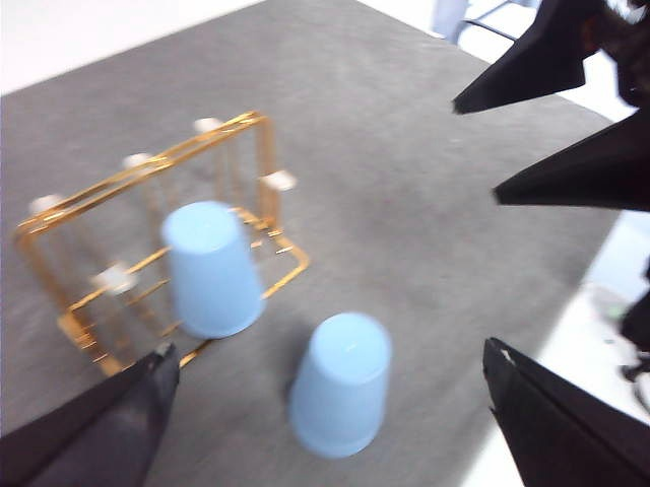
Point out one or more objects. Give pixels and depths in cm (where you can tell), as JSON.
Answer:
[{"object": "rack", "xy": [255, 133]}, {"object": "mid cup", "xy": [210, 268], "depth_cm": 36.3}]

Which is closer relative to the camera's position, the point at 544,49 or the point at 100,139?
the point at 544,49

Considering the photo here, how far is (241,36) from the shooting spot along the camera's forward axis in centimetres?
87.5

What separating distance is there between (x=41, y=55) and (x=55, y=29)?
0.044 metres

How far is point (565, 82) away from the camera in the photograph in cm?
24.2

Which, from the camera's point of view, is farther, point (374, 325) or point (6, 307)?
point (6, 307)

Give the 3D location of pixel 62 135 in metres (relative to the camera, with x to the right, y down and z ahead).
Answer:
(-0.374, -0.150, 0.642)

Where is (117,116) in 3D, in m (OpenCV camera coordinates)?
(-0.316, -0.188, 0.682)

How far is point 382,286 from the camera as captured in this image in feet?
1.753

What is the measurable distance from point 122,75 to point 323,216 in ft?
1.413

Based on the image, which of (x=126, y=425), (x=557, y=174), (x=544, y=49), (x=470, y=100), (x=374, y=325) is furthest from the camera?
(x=374, y=325)

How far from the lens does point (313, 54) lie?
86.1 cm

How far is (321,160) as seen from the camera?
669 millimetres

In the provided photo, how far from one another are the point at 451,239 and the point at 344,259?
0.146 meters

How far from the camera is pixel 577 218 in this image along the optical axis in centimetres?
64.5

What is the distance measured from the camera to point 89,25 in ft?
2.410

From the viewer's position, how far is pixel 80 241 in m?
0.530

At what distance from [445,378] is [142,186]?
436 mm
